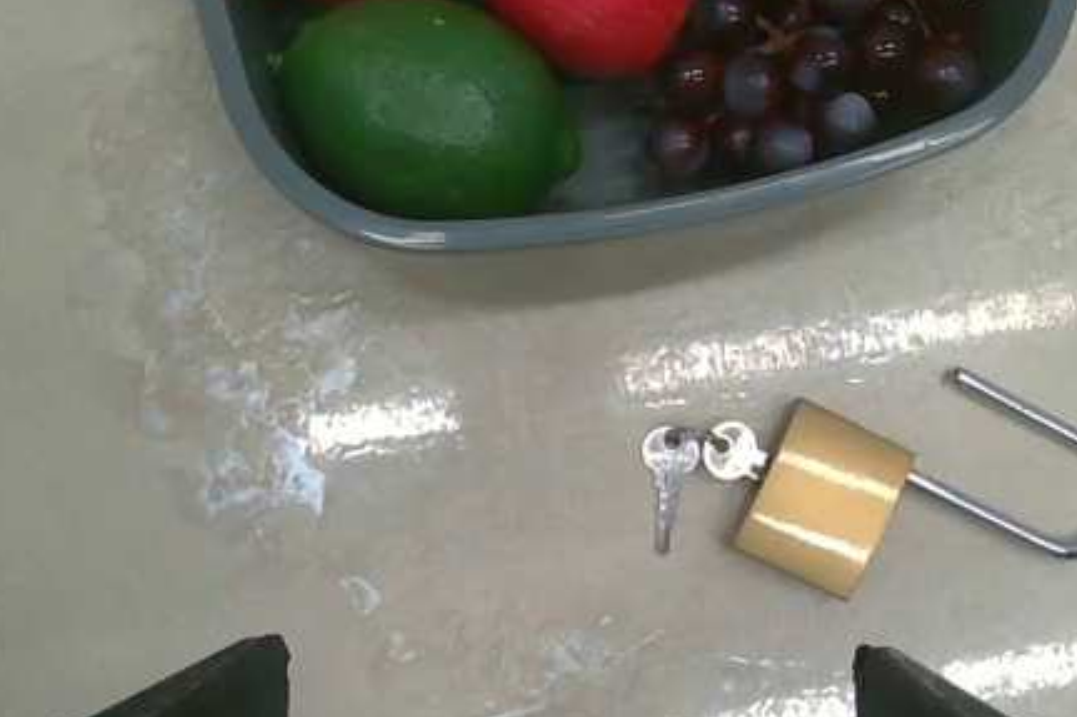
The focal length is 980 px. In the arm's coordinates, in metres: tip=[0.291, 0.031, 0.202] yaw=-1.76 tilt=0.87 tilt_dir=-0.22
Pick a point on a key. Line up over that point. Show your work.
Key: pixel (673, 450)
Going straight down, the gripper lands at: (569, 582)
Offset right in the picture ~ 0.036 m
Offset up in the picture ~ 0.046 m
Picture right, in the arm's axes = (cos(yaw), sin(yaw)) = (cos(-1.76), sin(-1.76)) = (-0.188, -0.982)
Picture up, in the arm's axes = (-sin(yaw), cos(yaw)) = (0.982, -0.188)
Move = offset right * picture right + offset up * picture up = 0.036 * (-0.188, -0.982) + 0.046 * (0.982, -0.188) = (0.038, -0.044) m
Goal = tip + move = (0.291, 0.031) + (0.038, -0.044) = (0.329, -0.013) m
Distance to move = sqrt(0.038**2 + (-0.044)**2) = 0.058 m
Lined up already (within 0.02 m)? 0.058 >= 0.02, so no
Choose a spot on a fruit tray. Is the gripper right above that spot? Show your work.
Fruit tray: pixel (1035, 38)
Going straight down, the gripper lands at: (569, 582)
Offset right in the picture ~ 0.136 m
Offset up in the picture ~ 0.162 m
Picture right, in the arm's axes = (cos(yaw), sin(yaw)) = (cos(-1.76), sin(-1.76)) = (-0.188, -0.982)
Picture up, in the arm's axes = (-sin(yaw), cos(yaw)) = (0.982, -0.188)
Move = offset right * picture right + offset up * picture up = 0.136 * (-0.188, -0.982) + 0.162 * (0.982, -0.188) = (0.134, -0.164) m
Goal = tip + move = (0.291, 0.031) + (0.134, -0.164) = (0.425, -0.133) m
Distance to move = sqrt(0.134**2 + (-0.164)**2) = 0.212 m
Lined up (within 0.02 m)? 0.212 >= 0.02, so no
